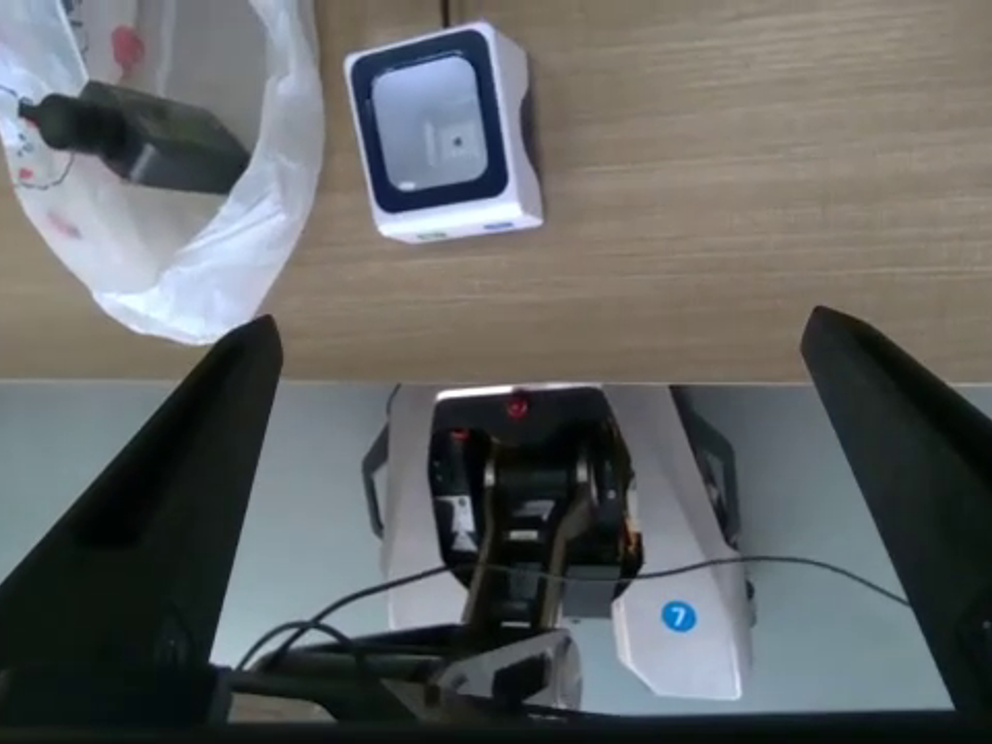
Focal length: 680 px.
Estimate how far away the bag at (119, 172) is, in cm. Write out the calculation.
Actual span ≈ 21.7 cm
Edges: (11, 172), (317, 172)
Span in the image = 317 - 11 = 306 px
Distance from the camera = focal length × actual span / span in the image = 680 × 21.7 / 306 = 48.2 cm
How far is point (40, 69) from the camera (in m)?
0.444
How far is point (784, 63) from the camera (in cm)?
36.5
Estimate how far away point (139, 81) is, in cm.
49.3
